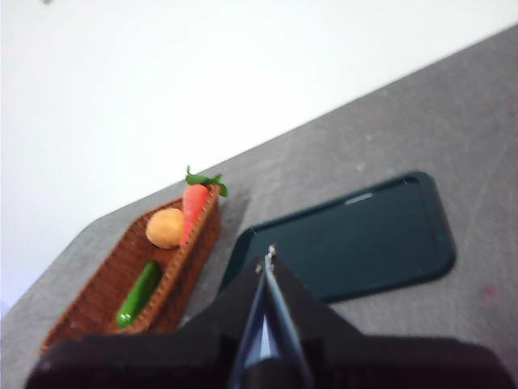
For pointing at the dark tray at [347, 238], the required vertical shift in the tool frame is down.
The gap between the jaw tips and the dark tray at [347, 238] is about 0.303 m.
